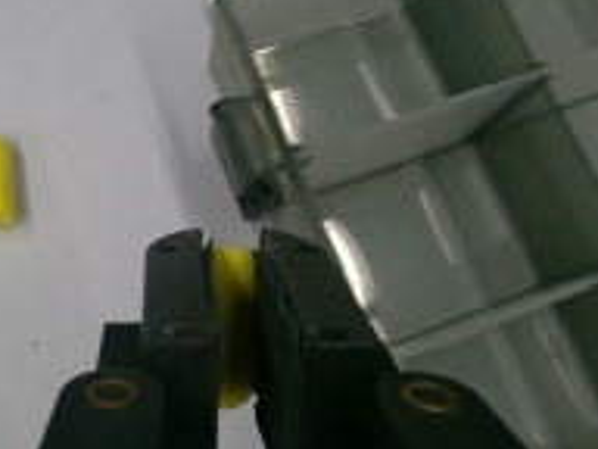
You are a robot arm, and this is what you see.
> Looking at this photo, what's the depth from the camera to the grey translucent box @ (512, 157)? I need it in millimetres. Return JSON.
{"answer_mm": 193}
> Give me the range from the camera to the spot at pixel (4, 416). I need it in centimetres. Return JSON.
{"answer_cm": 16.5}
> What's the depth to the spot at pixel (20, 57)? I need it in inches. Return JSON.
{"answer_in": 7.5}
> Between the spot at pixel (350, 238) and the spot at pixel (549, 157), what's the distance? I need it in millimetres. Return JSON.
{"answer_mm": 53}
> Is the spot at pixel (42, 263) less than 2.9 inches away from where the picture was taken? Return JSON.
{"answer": false}
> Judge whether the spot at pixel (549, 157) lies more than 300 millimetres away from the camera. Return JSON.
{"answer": false}
